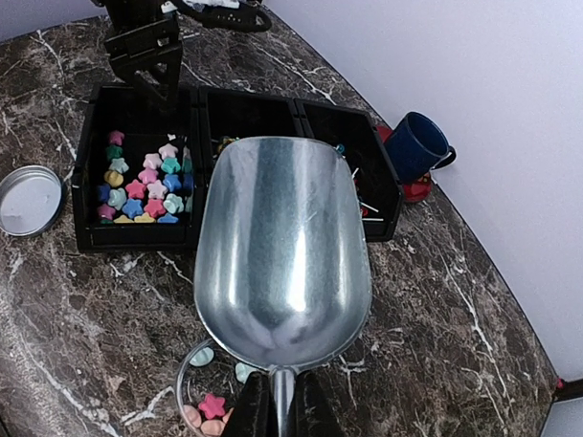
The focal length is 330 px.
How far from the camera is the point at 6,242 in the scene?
24.9cm

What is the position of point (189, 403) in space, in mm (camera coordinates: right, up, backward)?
(-93, -170, -258)

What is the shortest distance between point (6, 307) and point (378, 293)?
42.2 centimetres

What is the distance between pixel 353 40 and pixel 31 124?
59.3 cm

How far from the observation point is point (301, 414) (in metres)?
0.07

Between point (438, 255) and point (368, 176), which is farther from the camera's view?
point (438, 255)

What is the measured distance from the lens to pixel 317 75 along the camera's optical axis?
1.945 feet

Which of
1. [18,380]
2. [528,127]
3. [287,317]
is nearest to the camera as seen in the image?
[287,317]

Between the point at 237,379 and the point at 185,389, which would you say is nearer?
the point at 185,389

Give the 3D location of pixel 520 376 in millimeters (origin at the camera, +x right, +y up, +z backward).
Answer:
(401, -273, -430)

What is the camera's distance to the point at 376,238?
40.1 centimetres

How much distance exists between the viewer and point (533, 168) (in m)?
0.44

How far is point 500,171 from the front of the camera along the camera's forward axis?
48.9cm

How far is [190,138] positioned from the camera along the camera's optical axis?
30.9 cm

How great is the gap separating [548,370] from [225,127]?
0.73 meters

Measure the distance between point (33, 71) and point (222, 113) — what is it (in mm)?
319

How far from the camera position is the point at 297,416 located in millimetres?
68

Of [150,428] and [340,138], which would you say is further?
[340,138]

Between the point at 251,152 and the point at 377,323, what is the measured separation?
0.32m

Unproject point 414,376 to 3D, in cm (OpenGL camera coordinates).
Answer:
(15.6, -19.7, -36.0)

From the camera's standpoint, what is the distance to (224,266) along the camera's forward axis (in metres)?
0.10

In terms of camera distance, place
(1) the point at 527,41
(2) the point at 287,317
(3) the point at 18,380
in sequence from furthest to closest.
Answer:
(1) the point at 527,41 → (3) the point at 18,380 → (2) the point at 287,317

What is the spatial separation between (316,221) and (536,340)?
65.3cm
